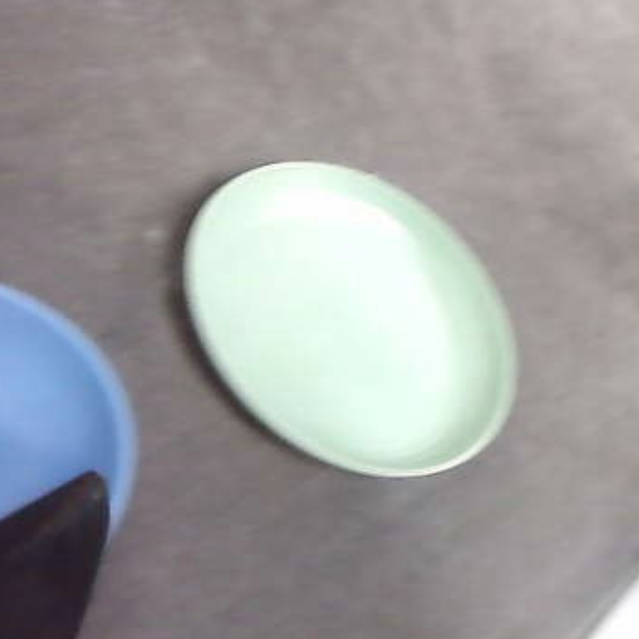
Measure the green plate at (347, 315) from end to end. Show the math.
True size ≈ 20.1 cm
Endpoints: (220, 188), (480, 449)
Apparent size = √((480 - 220)² + (449 - 188)²) = 368 px
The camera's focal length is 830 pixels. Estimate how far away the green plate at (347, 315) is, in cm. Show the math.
Depth = focal length × true size / apparent size = 830 × 20.1 / 368 = 45.3 cm
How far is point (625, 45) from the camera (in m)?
0.918
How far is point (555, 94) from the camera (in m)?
0.771
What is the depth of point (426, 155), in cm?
61.6
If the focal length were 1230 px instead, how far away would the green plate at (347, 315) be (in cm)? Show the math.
Depth = focal length × true size / apparent size = 1230 × 20.1 / 368 = 67.2 cm
